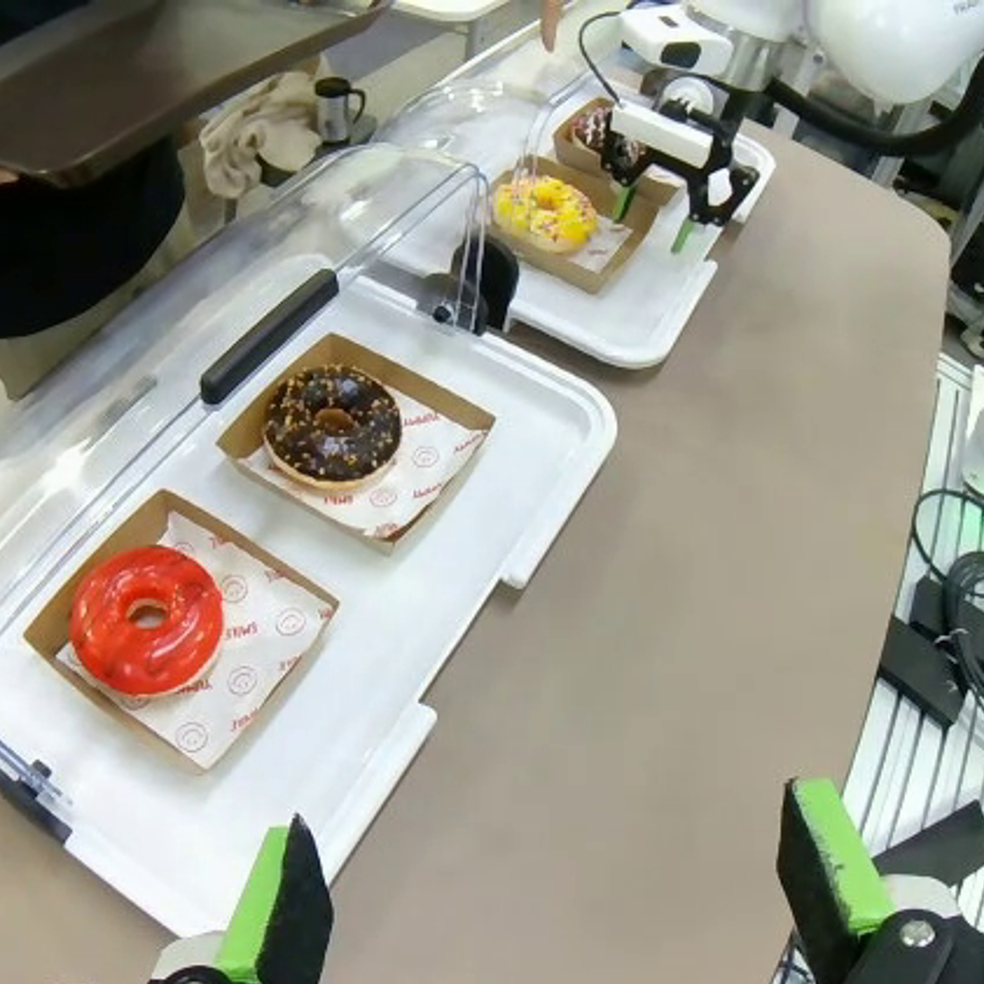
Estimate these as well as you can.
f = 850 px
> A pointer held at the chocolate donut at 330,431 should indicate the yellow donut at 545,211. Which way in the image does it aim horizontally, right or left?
right
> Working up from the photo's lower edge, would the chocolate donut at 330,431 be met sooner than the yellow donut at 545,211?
yes
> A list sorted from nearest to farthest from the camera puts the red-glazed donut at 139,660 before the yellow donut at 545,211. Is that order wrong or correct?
correct
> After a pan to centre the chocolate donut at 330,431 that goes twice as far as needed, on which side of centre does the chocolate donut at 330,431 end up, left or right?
right
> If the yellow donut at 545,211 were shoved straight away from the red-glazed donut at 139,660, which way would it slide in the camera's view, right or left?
right
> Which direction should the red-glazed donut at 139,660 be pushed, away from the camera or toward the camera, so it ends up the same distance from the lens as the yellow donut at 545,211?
away from the camera
